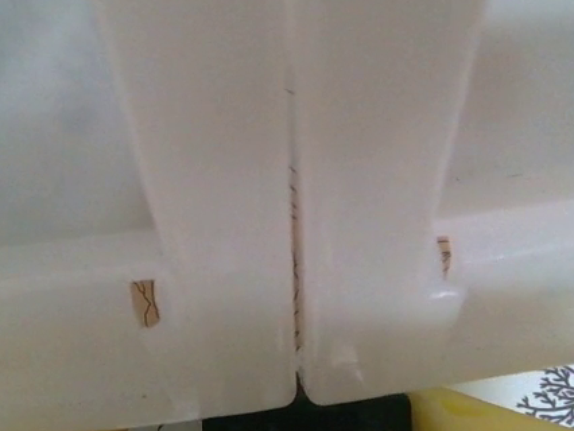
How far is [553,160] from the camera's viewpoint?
0.10 meters

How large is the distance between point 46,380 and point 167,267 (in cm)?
2.1

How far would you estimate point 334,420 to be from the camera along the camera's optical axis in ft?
0.26

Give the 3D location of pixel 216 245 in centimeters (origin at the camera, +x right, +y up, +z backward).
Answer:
(-0.7, -0.3, -5.1)

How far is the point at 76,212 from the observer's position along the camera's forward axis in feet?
0.31

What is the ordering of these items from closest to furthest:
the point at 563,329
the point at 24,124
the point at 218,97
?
the point at 218,97, the point at 563,329, the point at 24,124

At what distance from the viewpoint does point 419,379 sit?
0.210 feet

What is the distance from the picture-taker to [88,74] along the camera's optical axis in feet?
0.31

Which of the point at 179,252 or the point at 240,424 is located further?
the point at 240,424

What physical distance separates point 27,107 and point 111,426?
62mm

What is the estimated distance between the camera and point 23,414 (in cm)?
5.9

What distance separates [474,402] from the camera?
8.3 centimetres

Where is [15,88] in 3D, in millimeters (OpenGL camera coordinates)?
(-50, 24, -94)

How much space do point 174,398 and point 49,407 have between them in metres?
0.01

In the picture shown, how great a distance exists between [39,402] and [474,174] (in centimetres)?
8.1

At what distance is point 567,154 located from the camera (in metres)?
0.10

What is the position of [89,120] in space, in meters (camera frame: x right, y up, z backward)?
(-0.037, 0.018, -0.095)

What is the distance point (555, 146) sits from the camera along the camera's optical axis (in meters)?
0.10

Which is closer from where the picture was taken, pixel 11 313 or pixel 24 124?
pixel 11 313

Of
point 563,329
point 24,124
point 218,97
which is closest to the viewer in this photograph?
point 218,97

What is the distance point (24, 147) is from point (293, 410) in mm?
66

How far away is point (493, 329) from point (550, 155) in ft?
0.17

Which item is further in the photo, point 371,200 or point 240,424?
point 240,424
